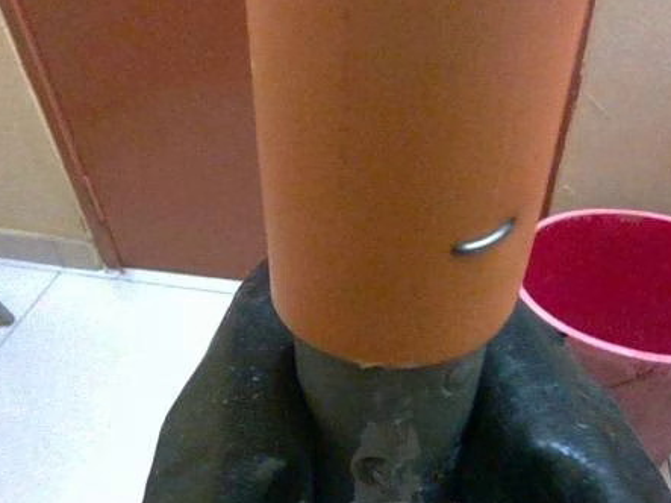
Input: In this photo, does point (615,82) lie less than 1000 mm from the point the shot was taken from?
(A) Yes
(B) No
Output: A
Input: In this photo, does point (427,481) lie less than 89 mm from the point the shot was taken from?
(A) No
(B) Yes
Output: B
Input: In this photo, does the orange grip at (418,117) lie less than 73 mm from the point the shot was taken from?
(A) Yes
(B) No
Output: A
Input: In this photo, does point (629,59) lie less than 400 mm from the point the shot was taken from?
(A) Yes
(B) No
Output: B
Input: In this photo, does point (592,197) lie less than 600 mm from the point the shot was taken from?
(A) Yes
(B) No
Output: B
